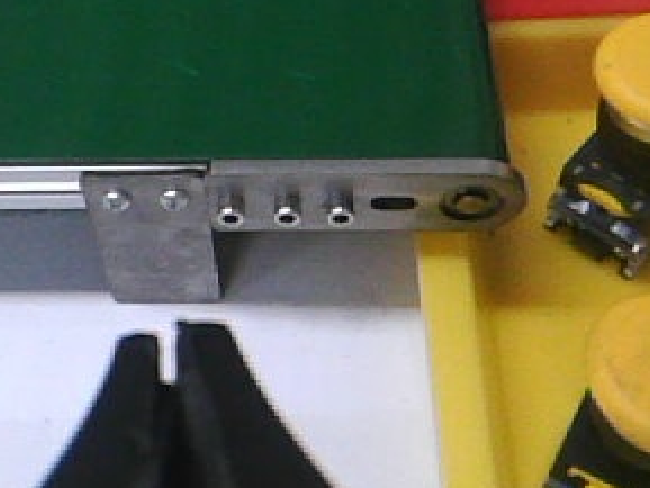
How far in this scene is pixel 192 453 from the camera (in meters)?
0.090

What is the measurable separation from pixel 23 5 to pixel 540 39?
165mm

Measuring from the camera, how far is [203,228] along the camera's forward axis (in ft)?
0.993

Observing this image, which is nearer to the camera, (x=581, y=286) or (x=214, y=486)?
(x=214, y=486)

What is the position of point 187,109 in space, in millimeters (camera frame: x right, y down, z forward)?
(-36, -36, 295)

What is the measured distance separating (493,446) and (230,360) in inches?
7.84

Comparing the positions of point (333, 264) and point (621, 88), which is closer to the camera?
point (621, 88)

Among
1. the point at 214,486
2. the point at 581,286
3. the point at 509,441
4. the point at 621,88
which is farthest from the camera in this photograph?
the point at 581,286

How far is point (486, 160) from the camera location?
28.9 centimetres

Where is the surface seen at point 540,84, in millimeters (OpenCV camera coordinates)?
(71, -53, 377)

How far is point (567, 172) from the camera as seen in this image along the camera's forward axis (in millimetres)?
331

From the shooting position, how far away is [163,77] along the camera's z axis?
0.985 feet

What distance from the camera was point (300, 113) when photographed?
29.5 cm

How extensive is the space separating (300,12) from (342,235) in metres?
0.079

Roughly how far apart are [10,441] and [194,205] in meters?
0.092

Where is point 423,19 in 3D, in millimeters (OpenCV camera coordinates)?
(28, -63, 313)

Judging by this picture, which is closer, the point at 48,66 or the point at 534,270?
the point at 48,66

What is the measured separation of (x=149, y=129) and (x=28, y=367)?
91 millimetres

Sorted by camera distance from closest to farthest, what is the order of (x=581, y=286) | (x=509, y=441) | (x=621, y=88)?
(x=621, y=88) < (x=509, y=441) < (x=581, y=286)

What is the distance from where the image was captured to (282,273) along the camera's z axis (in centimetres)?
35.3

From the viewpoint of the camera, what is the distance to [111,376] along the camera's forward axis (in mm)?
101

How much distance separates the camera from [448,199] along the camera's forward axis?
0.295 meters

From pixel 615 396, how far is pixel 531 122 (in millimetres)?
149
